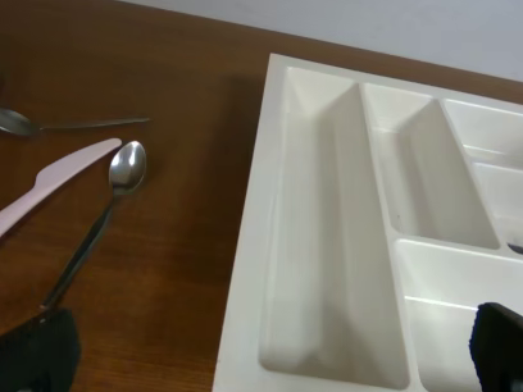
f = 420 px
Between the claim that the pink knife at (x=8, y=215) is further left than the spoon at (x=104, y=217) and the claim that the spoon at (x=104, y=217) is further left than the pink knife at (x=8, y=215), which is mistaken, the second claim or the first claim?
the second claim

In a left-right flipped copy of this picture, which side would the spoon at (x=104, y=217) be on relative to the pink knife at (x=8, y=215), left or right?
left

